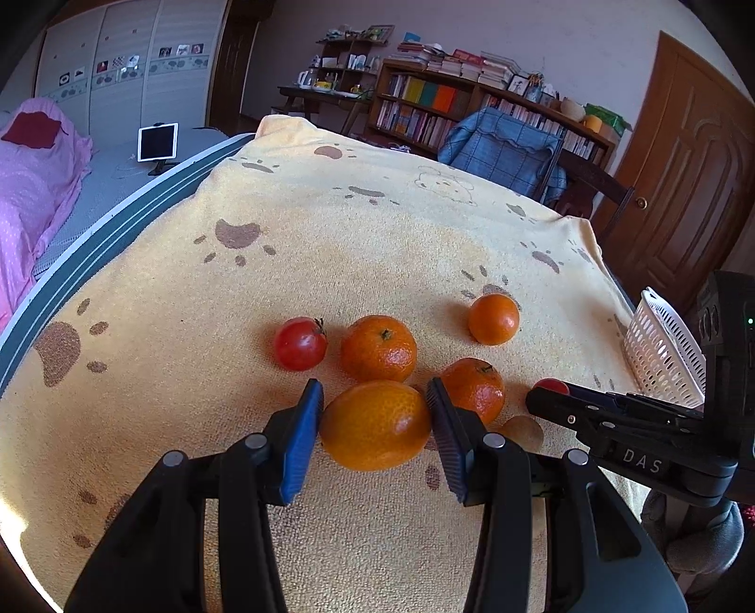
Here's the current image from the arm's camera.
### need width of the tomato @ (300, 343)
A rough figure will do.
28mm

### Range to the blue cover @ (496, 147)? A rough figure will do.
1158mm

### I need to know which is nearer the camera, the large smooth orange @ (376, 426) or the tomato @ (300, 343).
the large smooth orange

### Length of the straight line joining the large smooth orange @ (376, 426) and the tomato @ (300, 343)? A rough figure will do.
61mm

